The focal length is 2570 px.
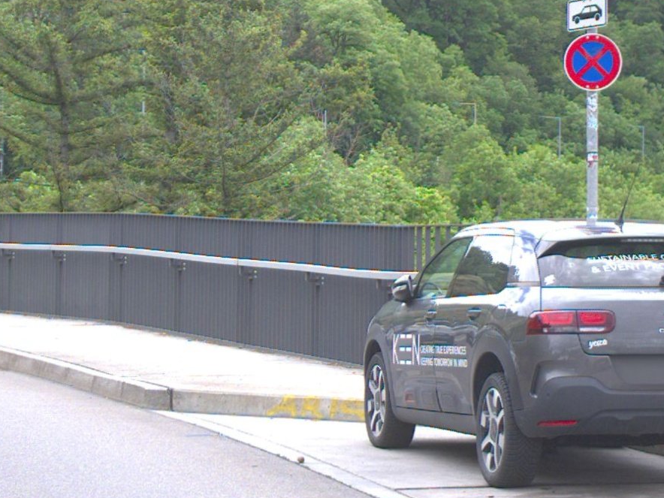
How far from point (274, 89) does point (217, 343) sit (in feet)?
49.8

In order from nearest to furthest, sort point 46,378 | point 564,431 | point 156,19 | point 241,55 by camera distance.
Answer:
1. point 564,431
2. point 46,378
3. point 241,55
4. point 156,19

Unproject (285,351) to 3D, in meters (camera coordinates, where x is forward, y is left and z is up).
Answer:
(25.42, 0.46, -1.00)

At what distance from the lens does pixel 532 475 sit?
14147 mm

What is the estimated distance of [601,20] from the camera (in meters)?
18.9

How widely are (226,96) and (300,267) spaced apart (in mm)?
15265

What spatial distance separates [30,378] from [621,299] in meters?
10.5

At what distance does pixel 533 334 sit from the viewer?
14143 millimetres

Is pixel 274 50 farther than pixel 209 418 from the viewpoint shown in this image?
Yes

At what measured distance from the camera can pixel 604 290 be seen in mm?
14075

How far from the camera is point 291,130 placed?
40318 millimetres

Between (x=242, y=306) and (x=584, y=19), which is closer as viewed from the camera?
(x=584, y=19)

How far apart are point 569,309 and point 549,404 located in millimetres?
535

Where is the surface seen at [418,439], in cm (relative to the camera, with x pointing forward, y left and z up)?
(1677, -57, -123)

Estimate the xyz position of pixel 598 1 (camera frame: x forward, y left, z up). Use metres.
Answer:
(18.82, -1.94, 1.79)

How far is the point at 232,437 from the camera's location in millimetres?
17591

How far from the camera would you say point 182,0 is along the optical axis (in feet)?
152

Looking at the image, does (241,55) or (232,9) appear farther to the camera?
(232,9)

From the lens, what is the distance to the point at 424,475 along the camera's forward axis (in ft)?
49.8

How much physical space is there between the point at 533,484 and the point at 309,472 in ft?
5.58

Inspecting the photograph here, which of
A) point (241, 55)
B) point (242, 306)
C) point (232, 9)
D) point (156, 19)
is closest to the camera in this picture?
point (242, 306)

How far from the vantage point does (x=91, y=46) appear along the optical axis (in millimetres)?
51549

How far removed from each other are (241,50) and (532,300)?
26751mm
